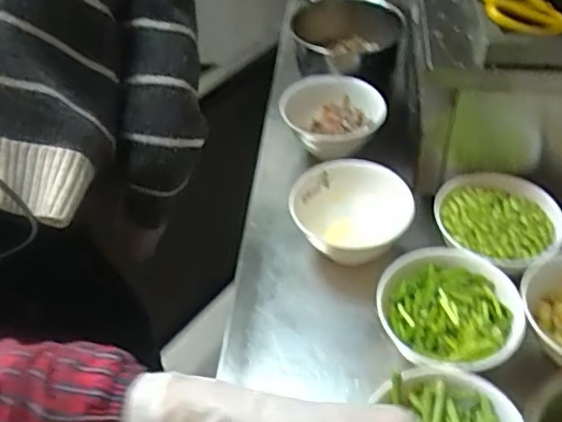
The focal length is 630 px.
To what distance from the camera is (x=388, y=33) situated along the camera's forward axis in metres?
1.020

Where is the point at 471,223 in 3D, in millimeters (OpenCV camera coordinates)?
(217, 14, 706)

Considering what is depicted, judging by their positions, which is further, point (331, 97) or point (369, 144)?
point (331, 97)

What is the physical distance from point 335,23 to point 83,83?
1.929ft

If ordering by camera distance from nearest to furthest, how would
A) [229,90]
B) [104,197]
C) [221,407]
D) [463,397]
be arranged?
[221,407] → [463,397] → [104,197] → [229,90]

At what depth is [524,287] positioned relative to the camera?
65.3 cm

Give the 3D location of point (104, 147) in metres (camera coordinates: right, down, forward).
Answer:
(-0.197, -0.072, 0.717)

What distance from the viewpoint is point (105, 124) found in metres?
0.707

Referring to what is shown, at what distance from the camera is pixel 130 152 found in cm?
73.2

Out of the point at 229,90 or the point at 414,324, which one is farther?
the point at 229,90

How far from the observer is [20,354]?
356mm

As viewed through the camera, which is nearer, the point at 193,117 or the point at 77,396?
the point at 77,396

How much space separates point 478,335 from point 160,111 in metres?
0.428

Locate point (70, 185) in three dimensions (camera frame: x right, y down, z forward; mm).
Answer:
(-205, -25, 628)

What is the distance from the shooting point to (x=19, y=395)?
13.02 inches

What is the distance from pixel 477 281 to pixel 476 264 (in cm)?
2.0

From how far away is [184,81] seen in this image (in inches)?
29.06

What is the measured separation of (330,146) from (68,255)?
366 millimetres

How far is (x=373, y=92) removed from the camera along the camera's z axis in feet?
3.002

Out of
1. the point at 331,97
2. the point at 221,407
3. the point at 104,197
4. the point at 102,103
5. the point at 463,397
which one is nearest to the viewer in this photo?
the point at 221,407

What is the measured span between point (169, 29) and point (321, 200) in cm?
28.0

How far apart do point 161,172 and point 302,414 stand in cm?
47.6

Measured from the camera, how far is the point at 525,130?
0.732 meters
